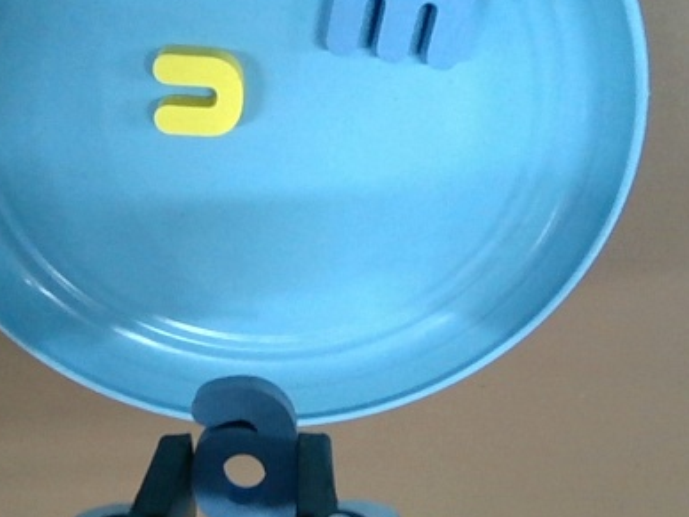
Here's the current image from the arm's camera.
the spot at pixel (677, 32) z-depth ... 19.4 cm
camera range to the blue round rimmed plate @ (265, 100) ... 19.0 cm
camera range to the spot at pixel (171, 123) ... 18.4 cm
